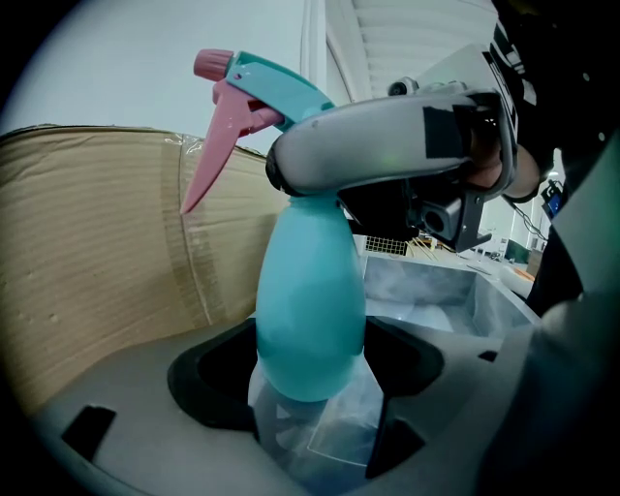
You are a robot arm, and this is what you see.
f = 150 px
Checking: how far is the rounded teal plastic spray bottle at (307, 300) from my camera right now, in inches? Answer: 2.3in, roughly.
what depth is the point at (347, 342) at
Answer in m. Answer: Roughly 0.064m from the viewpoint.
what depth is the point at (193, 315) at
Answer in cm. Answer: Looks like 12.2cm.
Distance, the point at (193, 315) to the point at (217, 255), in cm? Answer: I get 7.1cm.
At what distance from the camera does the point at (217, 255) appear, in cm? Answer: That's 14.7cm.
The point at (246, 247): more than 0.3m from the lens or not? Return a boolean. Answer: False
